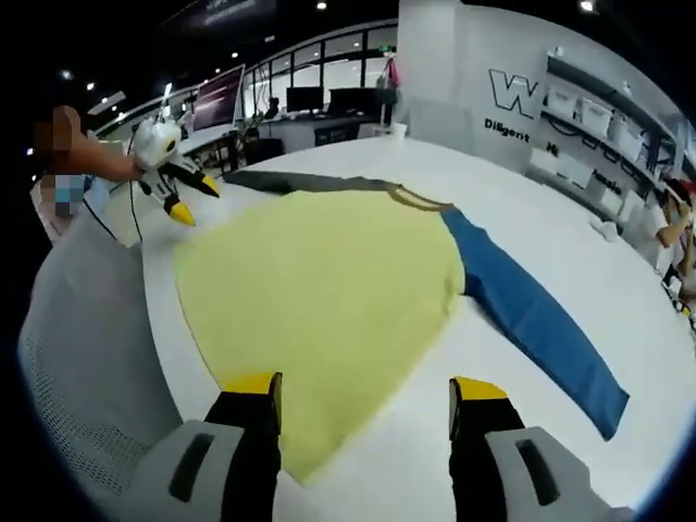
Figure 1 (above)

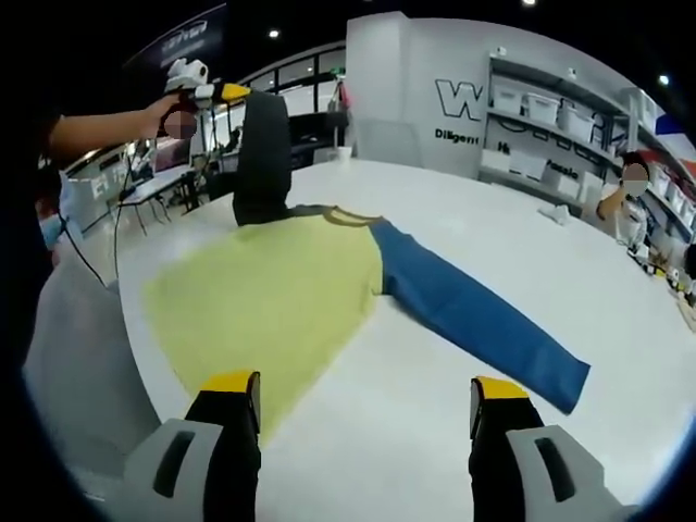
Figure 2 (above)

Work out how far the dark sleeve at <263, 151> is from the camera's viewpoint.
33.2 cm
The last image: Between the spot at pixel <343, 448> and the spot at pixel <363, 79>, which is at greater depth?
the spot at pixel <363, 79>
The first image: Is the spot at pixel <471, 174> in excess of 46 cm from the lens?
yes
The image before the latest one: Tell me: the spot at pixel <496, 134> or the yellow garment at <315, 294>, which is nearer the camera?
the yellow garment at <315, 294>
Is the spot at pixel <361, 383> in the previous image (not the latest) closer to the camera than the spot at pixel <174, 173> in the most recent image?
yes
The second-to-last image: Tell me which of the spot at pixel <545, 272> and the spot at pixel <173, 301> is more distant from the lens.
the spot at pixel <545, 272>
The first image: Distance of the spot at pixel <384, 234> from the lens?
32.1 cm
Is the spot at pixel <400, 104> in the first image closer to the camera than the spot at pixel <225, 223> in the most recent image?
no
